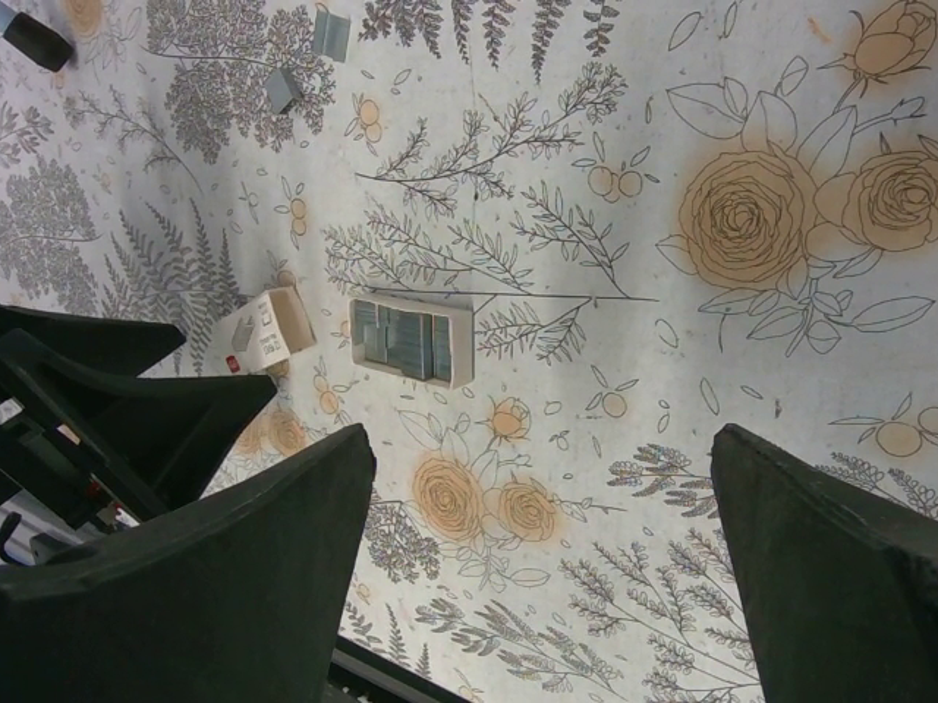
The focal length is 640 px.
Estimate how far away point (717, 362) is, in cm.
20.4
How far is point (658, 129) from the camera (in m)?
0.195
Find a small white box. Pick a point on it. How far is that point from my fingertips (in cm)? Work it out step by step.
Where the fingertips would meet: pixel (540, 436), depth ≈ 14.9 cm
Small white box: pixel (267, 333), depth ≈ 29.2 cm
Ahead = object depth − fingertip depth = 29.2 − 14.9 = 14.3 cm
Right of the fingertips ≈ -12.7 cm
Down from the fingertips ≈ -3.0 cm
Distance = √(ahead² + right² + down²) = √(14.3² + (-12.7)² + (-3.0)²) = 19.4 cm
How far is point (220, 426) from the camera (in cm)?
29.3
